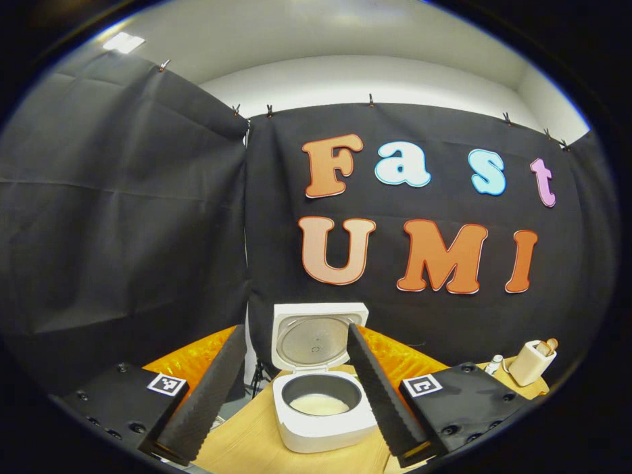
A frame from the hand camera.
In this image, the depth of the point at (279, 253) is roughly 94cm.
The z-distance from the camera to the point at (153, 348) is 43cm.
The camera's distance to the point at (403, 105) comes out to 80cm.
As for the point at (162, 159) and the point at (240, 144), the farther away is the point at (240, 144).
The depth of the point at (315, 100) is 97cm.
